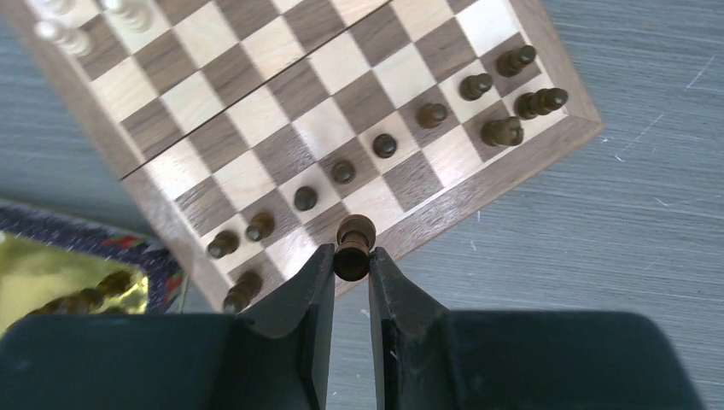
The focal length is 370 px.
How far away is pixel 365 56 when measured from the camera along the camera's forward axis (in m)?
0.230

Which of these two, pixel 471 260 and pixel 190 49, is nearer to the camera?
pixel 190 49

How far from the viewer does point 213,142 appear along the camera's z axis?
235mm

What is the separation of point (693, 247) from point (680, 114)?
10.2cm

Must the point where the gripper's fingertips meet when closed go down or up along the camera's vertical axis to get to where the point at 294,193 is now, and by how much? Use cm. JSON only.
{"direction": "up", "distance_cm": 2.8}

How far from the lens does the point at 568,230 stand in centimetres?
27.6

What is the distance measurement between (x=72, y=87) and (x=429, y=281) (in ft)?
0.890

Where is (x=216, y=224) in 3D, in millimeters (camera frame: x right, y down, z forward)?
(-93, 10, 242)

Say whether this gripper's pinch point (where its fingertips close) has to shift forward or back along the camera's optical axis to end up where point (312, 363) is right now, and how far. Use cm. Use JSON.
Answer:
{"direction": "back", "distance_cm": 7.7}

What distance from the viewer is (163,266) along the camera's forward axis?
0.763ft

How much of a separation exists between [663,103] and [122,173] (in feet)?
1.241

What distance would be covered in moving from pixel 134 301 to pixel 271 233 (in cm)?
12.1

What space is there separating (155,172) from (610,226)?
0.326 m

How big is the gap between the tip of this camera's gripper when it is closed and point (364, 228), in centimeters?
1.2

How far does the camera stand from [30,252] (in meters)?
0.261

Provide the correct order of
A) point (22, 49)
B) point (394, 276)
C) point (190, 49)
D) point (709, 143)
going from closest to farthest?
1. point (394, 276)
2. point (190, 49)
3. point (22, 49)
4. point (709, 143)

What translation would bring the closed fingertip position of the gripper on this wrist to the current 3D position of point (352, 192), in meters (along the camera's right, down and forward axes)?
(0.000, -0.029, 0.093)

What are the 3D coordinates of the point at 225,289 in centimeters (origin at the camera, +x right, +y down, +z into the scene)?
(-8.9, 5.4, 24.9)

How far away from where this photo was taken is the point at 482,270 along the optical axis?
278 millimetres

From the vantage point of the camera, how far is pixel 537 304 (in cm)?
28.3

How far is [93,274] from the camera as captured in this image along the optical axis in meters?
0.265

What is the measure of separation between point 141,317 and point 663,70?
0.348 meters

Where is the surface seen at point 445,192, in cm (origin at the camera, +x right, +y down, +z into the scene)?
(5.8, -1.1, 24.5)

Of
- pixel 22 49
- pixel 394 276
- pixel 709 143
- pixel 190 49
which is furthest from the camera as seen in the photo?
pixel 709 143

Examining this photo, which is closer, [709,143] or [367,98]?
[367,98]

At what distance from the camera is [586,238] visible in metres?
0.277

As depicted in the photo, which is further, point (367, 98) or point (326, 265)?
point (367, 98)
